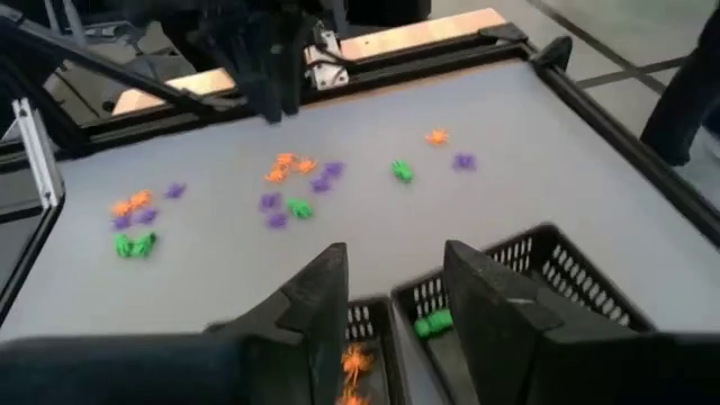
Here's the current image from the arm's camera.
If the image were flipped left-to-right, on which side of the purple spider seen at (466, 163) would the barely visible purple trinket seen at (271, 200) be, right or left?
Right
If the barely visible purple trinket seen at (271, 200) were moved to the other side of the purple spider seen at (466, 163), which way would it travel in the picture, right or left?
Right
